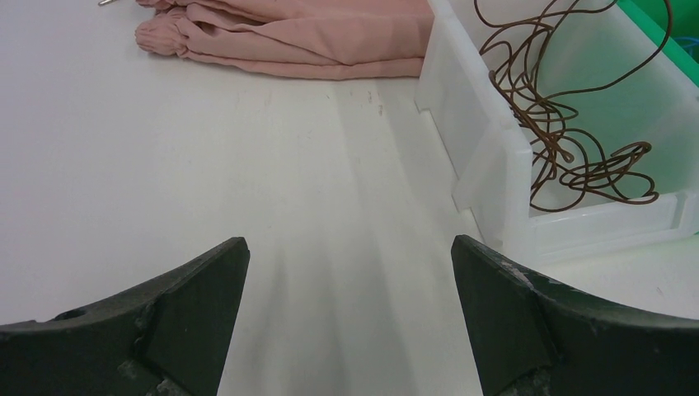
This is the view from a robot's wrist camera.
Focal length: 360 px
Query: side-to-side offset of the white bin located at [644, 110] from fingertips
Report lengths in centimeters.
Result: right by 17.5
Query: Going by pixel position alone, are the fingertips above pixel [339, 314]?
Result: yes
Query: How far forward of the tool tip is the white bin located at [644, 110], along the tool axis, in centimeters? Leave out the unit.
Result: 9.2
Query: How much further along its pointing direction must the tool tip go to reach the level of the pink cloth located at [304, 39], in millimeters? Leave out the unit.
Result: 187
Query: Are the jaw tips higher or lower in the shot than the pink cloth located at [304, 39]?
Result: lower
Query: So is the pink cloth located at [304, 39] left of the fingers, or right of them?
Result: left
